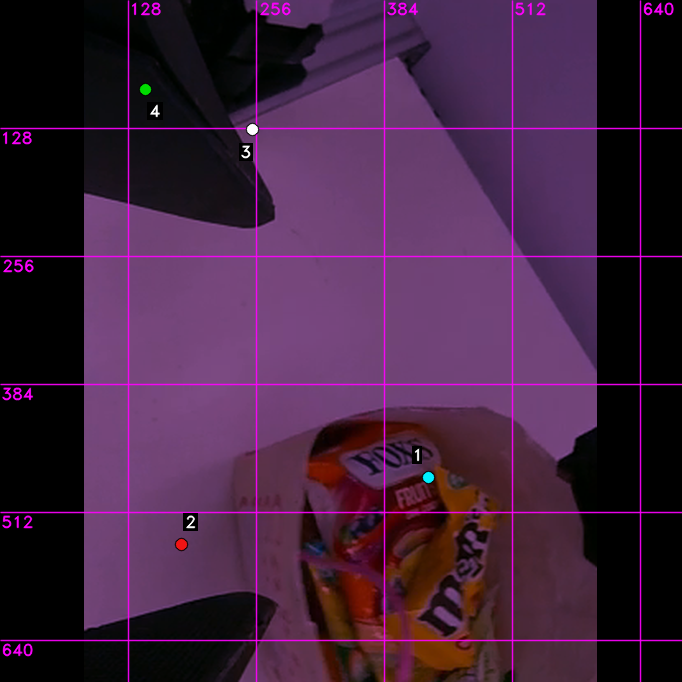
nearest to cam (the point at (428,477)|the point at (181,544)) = The point at (428,477).
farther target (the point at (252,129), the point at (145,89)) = The point at (252,129).
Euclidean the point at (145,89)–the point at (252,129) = 59cm.
